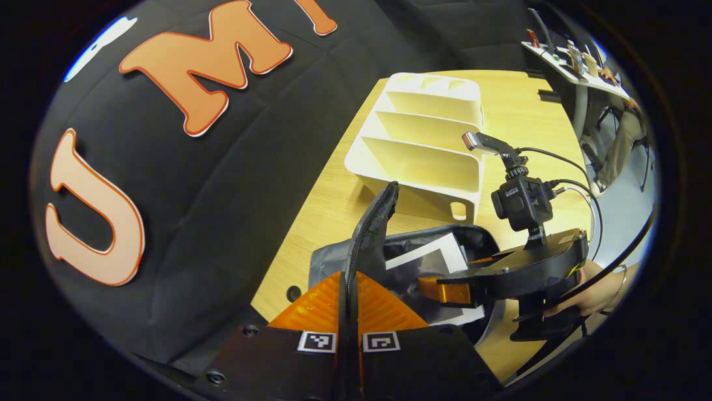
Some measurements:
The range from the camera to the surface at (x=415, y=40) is 72 cm.
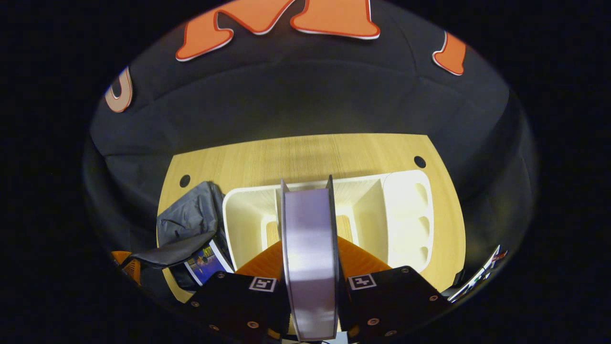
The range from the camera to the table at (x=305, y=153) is 48 cm.
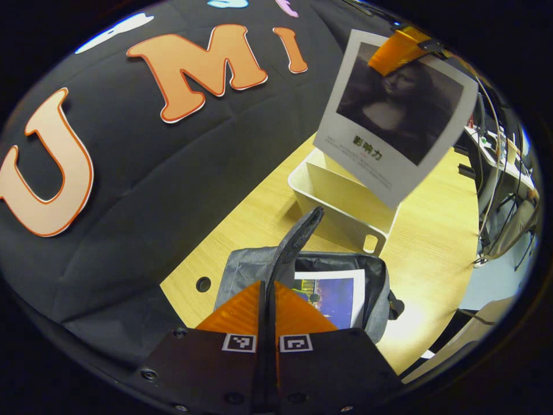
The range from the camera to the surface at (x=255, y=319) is 8 cm.
